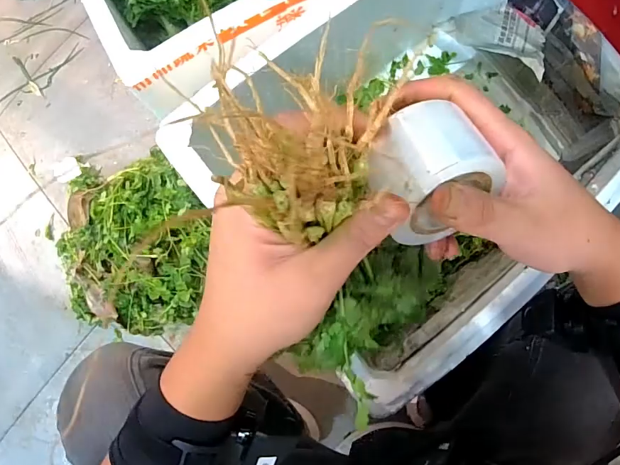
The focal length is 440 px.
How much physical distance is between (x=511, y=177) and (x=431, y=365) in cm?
30.5

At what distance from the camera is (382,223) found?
18.3cm

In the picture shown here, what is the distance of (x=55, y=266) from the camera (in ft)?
2.581

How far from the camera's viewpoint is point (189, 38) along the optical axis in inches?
20.80

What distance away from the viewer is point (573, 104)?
0.613 meters

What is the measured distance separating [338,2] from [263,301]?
0.460m

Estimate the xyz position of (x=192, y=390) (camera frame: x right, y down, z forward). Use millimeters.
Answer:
(-63, 86, 220)

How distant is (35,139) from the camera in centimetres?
81.1

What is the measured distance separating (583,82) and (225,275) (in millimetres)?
630

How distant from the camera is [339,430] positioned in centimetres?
70.2

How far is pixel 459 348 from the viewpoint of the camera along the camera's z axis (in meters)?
0.454

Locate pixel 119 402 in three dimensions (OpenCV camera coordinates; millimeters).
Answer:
(-141, 127, 285)

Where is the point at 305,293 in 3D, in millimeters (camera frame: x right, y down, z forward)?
(-2, 29, 206)

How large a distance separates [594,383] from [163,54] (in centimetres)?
61.1

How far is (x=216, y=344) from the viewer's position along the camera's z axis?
21.5cm

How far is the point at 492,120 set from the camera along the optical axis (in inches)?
8.16
